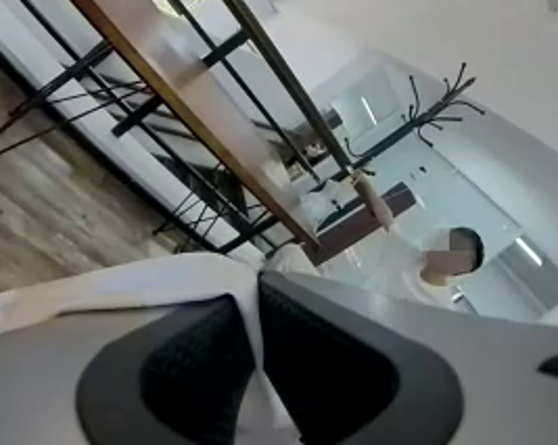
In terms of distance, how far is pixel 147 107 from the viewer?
4.344ft

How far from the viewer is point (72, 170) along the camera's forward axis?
118.0cm

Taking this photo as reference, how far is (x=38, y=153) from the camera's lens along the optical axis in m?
1.033

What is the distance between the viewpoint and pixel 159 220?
1648 millimetres

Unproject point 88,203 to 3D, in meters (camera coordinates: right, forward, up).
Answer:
(-0.789, 1.209, 0.042)

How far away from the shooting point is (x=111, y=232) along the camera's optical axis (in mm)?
1281

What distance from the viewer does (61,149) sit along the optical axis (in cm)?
115.8

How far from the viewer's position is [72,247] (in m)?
1.054

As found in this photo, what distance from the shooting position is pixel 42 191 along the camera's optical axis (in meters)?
1.001

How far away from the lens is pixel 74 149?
123.2 cm
